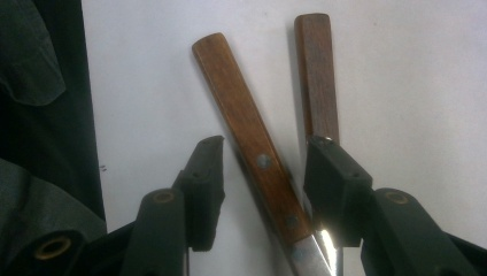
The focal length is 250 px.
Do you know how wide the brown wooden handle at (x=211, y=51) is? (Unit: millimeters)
14 millimeters
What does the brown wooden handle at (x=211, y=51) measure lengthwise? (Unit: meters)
0.097 meters
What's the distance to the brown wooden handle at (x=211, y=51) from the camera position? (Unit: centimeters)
11.2 centimeters
